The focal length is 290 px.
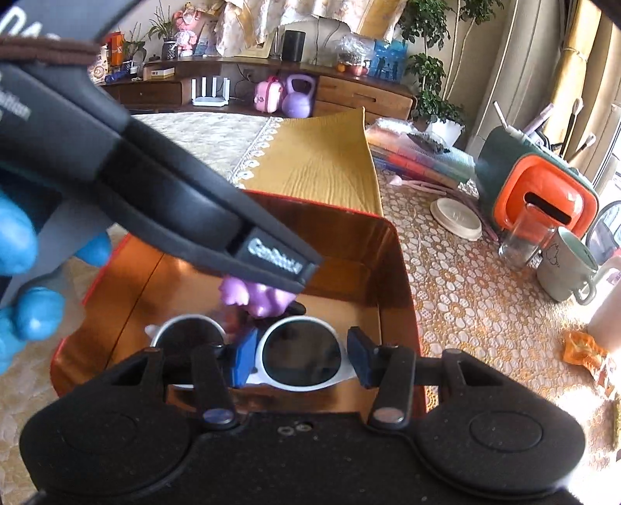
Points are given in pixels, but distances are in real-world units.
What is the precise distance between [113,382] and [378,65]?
73.99 inches

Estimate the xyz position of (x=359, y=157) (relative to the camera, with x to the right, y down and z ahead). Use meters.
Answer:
(0.080, -0.159, 0.402)

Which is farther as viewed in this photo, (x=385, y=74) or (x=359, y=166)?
(x=385, y=74)

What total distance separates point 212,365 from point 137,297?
0.482ft

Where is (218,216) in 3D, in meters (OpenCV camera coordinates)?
(-0.019, -0.011, 0.061)

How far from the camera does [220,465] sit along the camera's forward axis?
42mm

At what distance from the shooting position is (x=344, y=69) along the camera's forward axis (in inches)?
52.65

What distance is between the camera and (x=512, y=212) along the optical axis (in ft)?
1.058

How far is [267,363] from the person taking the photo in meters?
0.126

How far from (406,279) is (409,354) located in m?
0.095

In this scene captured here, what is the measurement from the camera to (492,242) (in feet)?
1.141

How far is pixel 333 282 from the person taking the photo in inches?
9.68

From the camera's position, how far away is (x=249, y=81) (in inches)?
63.89

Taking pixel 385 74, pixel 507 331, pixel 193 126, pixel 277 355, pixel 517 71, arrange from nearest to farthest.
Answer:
1. pixel 277 355
2. pixel 507 331
3. pixel 193 126
4. pixel 517 71
5. pixel 385 74

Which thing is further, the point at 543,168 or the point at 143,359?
the point at 543,168

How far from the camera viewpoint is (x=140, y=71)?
55.17 inches

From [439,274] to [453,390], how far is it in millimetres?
242

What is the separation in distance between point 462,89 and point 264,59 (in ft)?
3.849

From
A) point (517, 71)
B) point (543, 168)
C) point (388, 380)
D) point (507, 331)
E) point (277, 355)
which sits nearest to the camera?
point (388, 380)

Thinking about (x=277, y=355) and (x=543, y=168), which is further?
(x=543, y=168)

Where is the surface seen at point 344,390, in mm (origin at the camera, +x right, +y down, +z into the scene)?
(25, 81, 175)

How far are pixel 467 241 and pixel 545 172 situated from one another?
155 millimetres

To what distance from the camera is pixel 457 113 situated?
1.255 m
